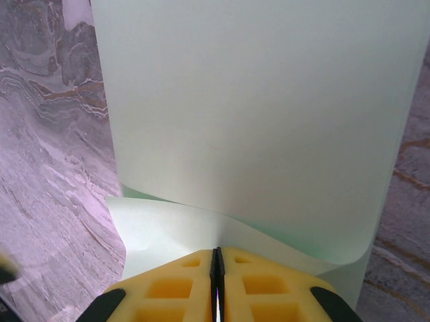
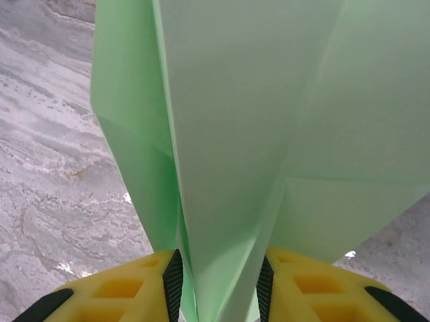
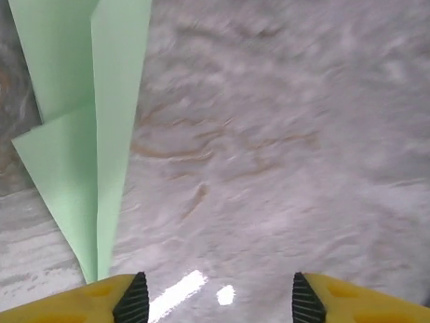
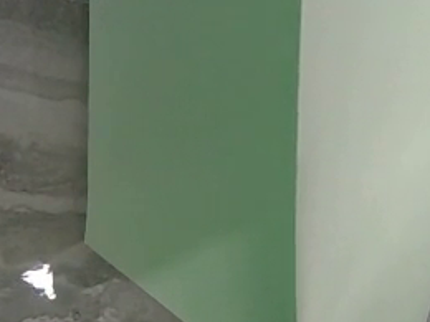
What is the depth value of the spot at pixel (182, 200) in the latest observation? 0.090 m.
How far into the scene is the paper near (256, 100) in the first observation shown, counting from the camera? 0.071 m.
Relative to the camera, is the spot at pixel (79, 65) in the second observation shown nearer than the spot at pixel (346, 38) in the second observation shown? No.
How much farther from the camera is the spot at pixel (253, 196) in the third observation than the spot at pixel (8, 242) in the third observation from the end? 0.075 m.
